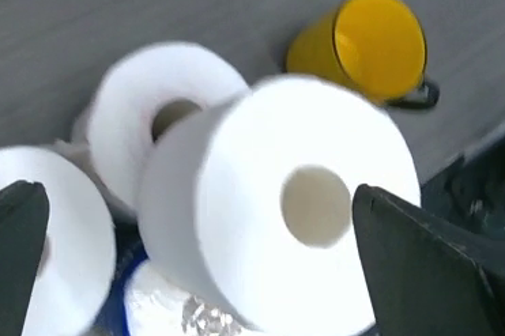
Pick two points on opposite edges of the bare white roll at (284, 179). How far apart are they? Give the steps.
Physical span ≈ 10.2 cm
Endpoints: (233, 313), (322, 81)
Span in the image = √((322 - 233)² + (313 - 81)²) = 248 px
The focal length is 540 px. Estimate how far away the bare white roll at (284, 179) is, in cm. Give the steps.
Depth = focal length × physical span / span in the image = 540 × 10.2 / 248 = 22.2 cm
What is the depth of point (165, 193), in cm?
24.7
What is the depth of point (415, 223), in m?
0.108
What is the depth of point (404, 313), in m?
0.112
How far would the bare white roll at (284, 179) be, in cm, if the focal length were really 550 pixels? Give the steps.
Depth = focal length × physical span / span in the image = 550 × 10.2 / 248 = 22.6 cm
